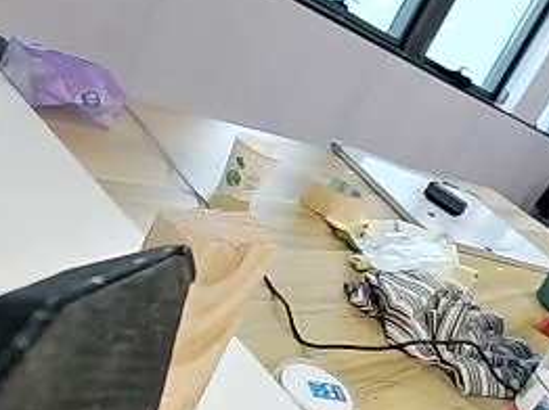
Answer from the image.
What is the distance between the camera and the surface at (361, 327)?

approximately 0.787 m

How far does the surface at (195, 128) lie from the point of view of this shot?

approximately 1.218 m

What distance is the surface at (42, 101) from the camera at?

approximately 0.924 m

